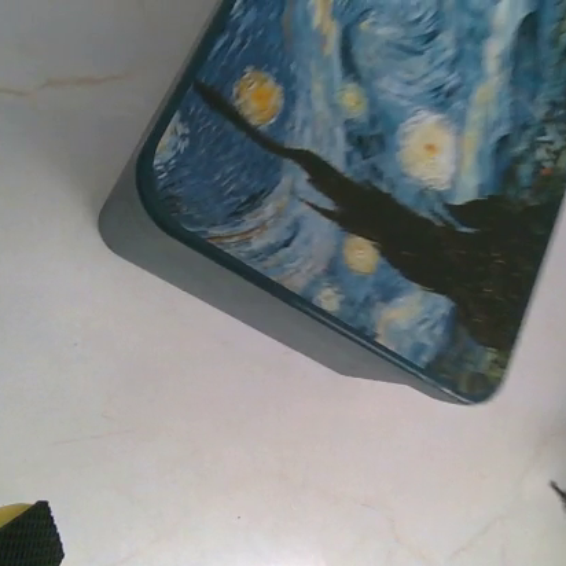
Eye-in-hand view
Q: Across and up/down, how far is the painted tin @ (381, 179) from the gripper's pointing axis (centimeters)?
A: 1.7 to the right / 4.4 up
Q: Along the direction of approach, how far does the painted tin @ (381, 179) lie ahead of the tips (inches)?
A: 3.3
